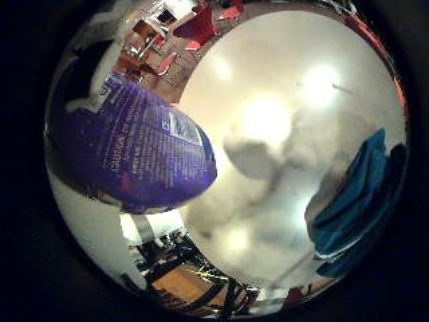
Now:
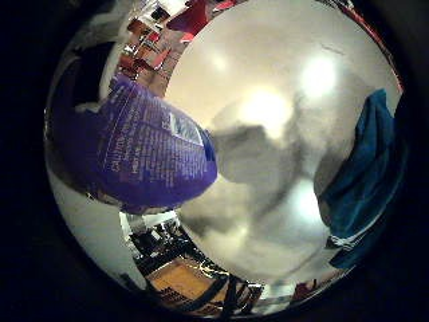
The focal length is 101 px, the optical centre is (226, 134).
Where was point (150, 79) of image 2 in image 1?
[154, 83]
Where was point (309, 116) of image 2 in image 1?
[309, 138]
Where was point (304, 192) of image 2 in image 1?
[300, 203]
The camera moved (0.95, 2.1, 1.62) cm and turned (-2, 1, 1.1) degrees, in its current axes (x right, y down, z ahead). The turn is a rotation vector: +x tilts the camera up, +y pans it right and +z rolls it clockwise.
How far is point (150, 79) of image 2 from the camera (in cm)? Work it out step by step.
Same point in image 1: (154, 83)
Lens distortion: too large to triangulate
Depth ≈ 201.2 cm
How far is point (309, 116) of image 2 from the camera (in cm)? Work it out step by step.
Same point in image 1: (309, 138)
Lens distortion: too large to triangulate
Depth ≈ 9.6 cm
